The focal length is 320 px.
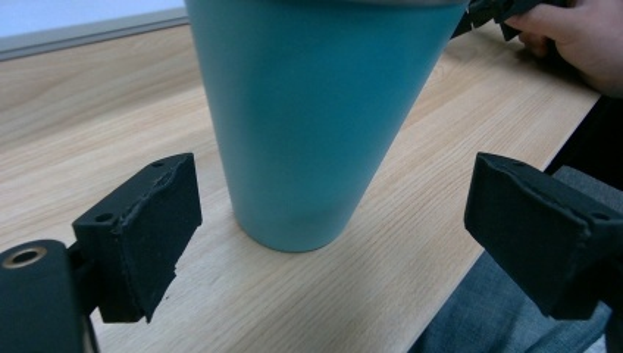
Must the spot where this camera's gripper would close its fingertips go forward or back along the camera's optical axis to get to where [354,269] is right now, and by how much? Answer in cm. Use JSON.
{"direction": "forward", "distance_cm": 3.7}

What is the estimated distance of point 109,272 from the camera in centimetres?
6.5

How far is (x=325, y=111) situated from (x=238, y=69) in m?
0.025

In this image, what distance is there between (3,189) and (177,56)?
0.150m

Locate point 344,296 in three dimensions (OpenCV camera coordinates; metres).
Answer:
(0.014, 0.053, 0.140)

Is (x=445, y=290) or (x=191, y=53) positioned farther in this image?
(x=191, y=53)

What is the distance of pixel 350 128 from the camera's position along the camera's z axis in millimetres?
94

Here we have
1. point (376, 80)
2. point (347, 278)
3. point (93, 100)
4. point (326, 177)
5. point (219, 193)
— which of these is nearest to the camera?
point (376, 80)

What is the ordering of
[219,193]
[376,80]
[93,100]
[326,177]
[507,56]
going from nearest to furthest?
[376,80], [326,177], [219,193], [93,100], [507,56]

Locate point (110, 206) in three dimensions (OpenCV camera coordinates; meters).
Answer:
(-0.043, 0.006, 0.068)

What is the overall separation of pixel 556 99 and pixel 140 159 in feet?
1.154

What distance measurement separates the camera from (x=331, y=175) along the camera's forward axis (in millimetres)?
110

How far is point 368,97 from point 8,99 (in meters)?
0.229

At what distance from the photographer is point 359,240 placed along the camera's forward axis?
0.526ft

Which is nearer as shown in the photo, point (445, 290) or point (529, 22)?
point (445, 290)

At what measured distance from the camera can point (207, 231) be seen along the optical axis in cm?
15.3

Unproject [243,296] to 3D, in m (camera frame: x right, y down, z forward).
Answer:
(-0.029, 0.050, 0.134)

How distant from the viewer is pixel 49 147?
17.3 cm

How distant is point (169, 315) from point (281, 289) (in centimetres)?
4.5

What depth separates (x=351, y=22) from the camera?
0.069 meters

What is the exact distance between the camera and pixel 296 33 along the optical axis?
0.072 m

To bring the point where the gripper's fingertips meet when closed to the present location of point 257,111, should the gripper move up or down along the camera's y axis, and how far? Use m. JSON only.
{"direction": "up", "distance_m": 0.021}

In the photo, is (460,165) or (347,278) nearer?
(347,278)

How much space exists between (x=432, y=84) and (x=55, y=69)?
0.959ft

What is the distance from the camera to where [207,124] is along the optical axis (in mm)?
205

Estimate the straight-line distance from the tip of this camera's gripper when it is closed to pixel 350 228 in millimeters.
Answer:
60

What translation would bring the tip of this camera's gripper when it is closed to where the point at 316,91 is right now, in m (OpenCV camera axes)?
(-0.009, -0.024, -0.029)
